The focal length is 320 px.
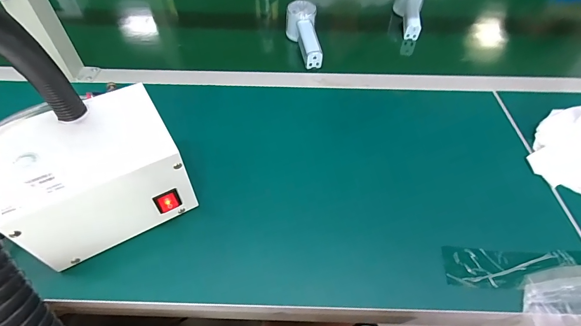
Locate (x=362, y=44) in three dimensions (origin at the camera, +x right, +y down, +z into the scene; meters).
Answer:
(0.318, -0.524, 1.434)

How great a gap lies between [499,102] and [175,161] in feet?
1.65

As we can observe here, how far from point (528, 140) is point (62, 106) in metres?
0.59

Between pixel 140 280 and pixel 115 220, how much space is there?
0.331ft

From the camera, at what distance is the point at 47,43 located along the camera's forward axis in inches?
18.90

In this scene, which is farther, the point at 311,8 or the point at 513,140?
the point at 311,8

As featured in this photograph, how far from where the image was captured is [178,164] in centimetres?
32.2

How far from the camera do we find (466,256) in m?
0.36

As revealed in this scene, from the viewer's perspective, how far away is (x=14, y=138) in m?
0.31

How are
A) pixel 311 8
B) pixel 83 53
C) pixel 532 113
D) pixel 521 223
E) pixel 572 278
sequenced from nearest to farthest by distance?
pixel 572 278 < pixel 521 223 < pixel 532 113 < pixel 311 8 < pixel 83 53

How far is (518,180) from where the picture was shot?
1.392 ft

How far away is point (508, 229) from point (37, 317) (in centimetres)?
48.1

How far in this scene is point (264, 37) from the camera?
102.0cm

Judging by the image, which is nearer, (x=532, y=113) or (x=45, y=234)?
(x=45, y=234)

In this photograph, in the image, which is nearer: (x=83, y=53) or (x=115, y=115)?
(x=115, y=115)

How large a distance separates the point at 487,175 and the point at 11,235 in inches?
20.83

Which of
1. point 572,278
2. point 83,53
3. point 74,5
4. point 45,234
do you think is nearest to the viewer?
point 45,234

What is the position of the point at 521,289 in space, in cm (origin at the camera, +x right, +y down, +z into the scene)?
(23.6, 13.0, 33.6)

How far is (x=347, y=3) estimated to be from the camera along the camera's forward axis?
4.454 feet

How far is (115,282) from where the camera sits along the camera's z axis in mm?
371

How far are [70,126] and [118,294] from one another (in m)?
0.20

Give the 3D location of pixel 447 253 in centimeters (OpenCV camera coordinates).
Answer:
(17.2, 10.0, 35.9)

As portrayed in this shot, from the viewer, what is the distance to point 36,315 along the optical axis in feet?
0.35
